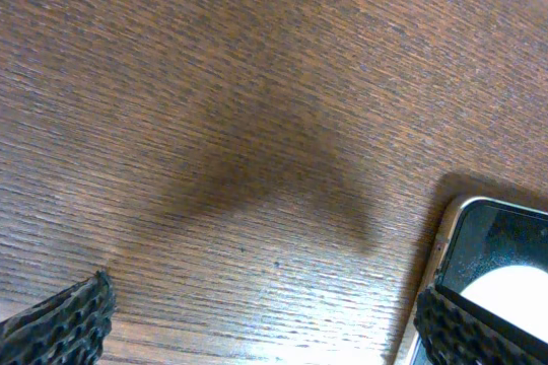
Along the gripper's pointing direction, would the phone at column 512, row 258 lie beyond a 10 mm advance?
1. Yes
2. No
1. Yes
